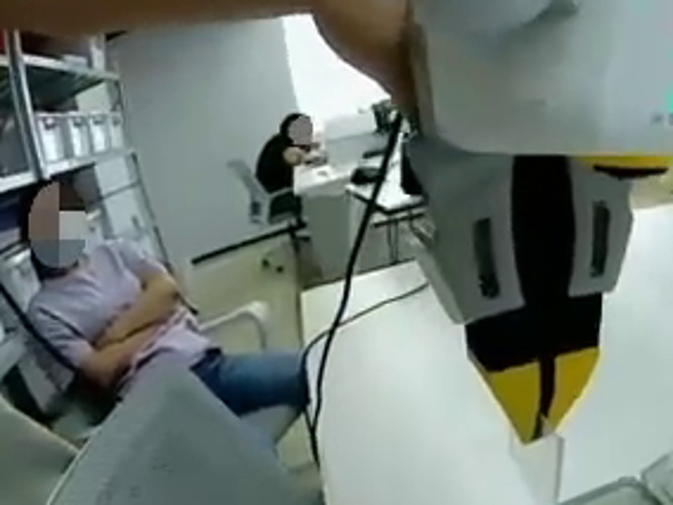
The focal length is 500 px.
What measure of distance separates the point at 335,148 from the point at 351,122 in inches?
7.32

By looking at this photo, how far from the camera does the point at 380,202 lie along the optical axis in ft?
3.011

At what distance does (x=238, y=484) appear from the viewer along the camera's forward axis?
1.017 ft

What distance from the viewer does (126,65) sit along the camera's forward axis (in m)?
3.965

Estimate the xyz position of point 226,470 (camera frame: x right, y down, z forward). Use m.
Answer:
(-0.079, 0.142, 0.310)

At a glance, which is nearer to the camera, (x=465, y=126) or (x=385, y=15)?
(x=465, y=126)

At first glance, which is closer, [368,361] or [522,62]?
[522,62]

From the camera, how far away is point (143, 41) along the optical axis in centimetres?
393.6

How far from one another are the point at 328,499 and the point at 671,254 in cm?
62.4

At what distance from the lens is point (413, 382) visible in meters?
0.495

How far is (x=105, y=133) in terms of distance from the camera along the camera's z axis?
2984mm

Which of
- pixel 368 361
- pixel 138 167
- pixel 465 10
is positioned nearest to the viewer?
pixel 465 10

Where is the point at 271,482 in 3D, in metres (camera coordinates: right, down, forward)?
(-0.053, 0.165, 0.339)

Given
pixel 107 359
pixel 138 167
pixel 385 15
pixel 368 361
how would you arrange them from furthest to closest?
pixel 138 167
pixel 107 359
pixel 368 361
pixel 385 15

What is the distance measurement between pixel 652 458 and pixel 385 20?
13.75 inches

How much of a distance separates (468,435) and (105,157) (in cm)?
316.9

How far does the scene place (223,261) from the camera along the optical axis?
4.483 metres

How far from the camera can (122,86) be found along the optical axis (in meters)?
3.605

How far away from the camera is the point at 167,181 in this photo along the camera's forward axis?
420.5 centimetres

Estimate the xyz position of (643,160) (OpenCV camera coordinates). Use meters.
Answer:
(0.064, -0.024, 0.093)

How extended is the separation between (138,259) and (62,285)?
245 mm

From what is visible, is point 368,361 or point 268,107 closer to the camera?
point 368,361

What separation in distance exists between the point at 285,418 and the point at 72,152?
2144mm
